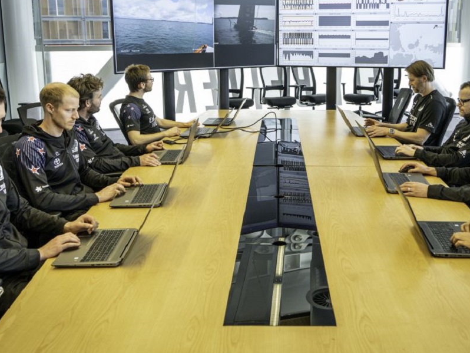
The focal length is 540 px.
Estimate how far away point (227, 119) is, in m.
4.406
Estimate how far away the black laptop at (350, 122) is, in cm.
393.9
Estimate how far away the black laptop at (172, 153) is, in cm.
324.4
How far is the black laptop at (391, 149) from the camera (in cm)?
331.2
